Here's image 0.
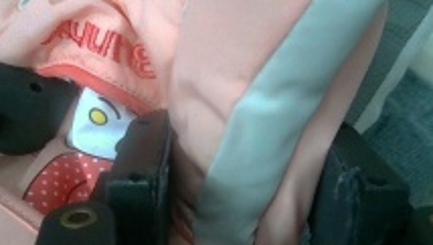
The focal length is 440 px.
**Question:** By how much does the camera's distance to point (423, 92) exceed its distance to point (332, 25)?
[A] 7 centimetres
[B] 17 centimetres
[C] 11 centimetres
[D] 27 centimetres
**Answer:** [C]

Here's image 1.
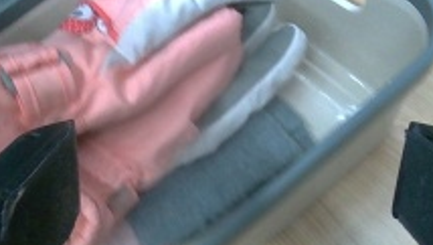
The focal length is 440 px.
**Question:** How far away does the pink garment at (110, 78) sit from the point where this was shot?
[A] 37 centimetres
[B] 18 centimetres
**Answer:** [B]

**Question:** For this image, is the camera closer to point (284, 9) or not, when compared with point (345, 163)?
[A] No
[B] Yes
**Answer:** [A]

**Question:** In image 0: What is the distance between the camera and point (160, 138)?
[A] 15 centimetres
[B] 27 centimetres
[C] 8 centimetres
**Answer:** [C]

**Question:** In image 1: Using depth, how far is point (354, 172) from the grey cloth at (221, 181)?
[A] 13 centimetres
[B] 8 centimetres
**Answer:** [B]

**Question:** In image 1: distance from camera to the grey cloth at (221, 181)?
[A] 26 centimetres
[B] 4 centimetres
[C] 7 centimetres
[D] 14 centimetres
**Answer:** [A]

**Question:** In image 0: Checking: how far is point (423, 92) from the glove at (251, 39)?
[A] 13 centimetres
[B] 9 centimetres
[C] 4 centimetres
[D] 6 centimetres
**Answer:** [A]

